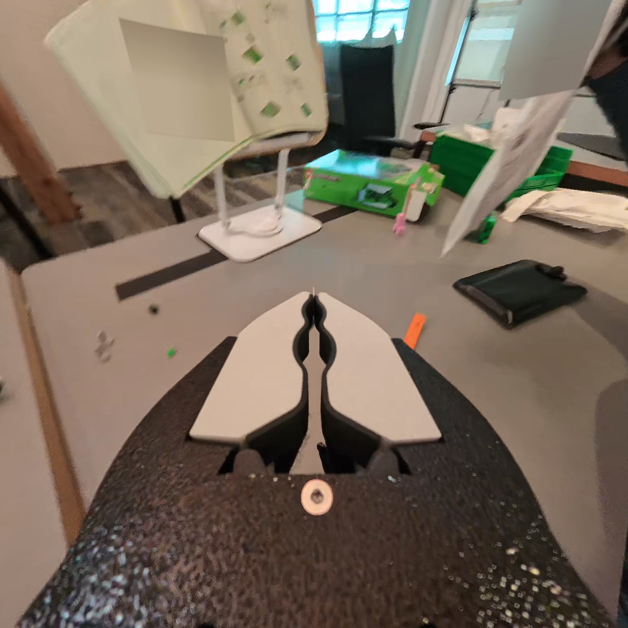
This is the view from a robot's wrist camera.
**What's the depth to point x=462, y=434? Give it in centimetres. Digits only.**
6.5

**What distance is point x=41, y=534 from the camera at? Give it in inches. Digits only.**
7.1

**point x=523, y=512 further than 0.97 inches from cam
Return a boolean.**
true

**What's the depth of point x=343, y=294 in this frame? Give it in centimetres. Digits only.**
42.8

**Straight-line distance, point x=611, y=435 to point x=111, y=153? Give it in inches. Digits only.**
163.3

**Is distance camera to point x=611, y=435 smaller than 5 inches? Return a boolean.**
false

